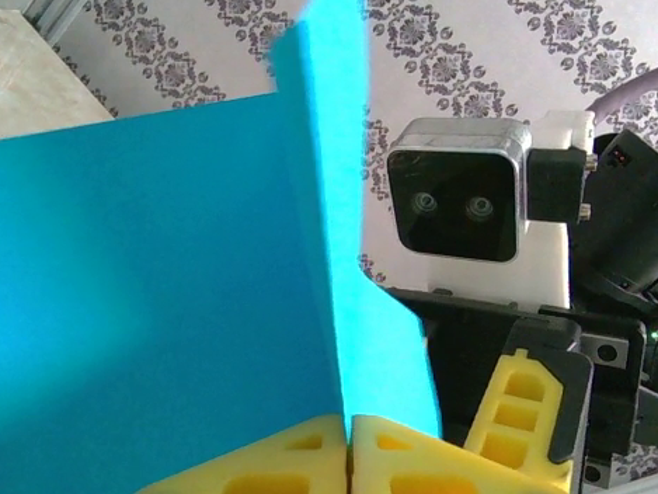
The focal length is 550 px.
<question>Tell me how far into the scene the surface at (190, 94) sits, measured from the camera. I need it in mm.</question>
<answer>746 mm</answer>
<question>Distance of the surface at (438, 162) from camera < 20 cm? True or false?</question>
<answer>True</answer>
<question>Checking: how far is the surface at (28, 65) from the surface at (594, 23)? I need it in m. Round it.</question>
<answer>0.65 m</answer>
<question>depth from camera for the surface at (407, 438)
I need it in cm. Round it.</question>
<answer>8 cm</answer>
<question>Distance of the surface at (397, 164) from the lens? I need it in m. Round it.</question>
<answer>0.18 m</answer>
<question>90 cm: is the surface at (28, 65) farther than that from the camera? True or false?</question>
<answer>False</answer>
